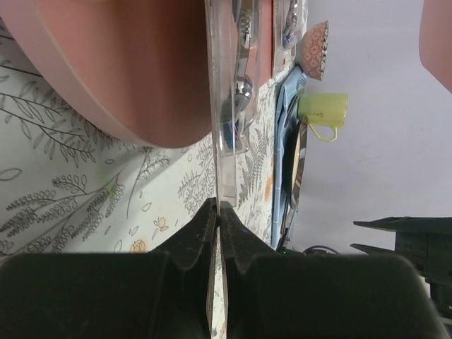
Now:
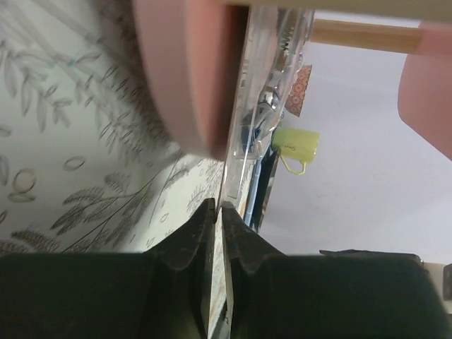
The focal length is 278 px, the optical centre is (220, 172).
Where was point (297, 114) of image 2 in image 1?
[318, 78]
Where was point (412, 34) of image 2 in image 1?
out of view
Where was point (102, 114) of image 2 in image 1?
[30, 126]
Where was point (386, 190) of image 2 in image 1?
[436, 144]
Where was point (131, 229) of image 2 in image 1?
[103, 221]
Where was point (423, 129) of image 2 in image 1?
[439, 73]
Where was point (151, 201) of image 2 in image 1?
[123, 194]
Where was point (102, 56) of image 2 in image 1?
[11, 75]
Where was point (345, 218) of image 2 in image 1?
[391, 181]
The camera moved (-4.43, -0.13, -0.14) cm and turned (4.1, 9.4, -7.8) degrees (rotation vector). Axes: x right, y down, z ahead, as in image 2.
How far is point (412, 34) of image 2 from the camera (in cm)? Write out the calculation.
Same point in image 1: out of view, so can't triangulate
Estimated depth ≈ 33.8 cm
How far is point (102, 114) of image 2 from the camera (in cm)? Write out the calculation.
Same point in image 1: (30, 126)
Lens distortion: small
Without the rotation = (30, 126) rotated by (-4.1, -9.4, 7.8) degrees = (-34, 110)
Parallax in x = -34 − 102 = -136 px
Pixels from centre = -34 − 220 = -254 px
Depth = (focal length × move right − pixels from centre × move ahead) / parallax = (278 × (-4.43) − (-254) × (-0.14)) / (-136) = (-1231.54 − 35.56) / (-136) = -1267.1 / (-136) = 9.3 cm
